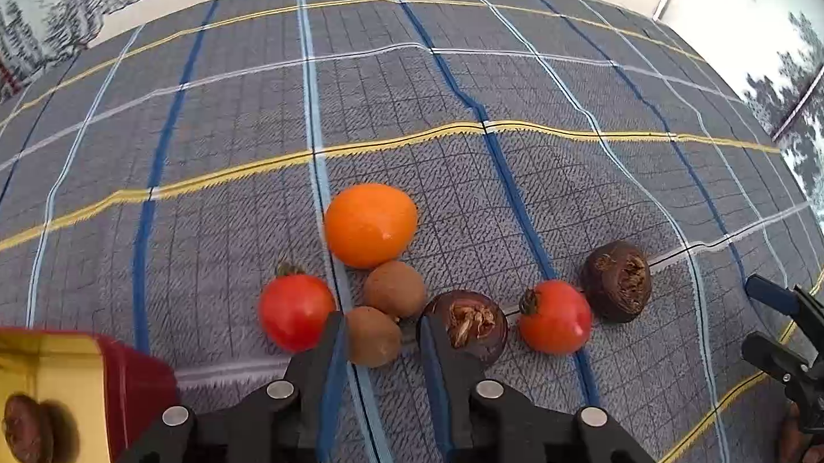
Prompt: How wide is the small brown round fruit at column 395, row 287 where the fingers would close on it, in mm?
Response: It's about 25 mm across.

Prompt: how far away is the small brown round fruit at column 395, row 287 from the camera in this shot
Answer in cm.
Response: Depth: 13.3 cm.

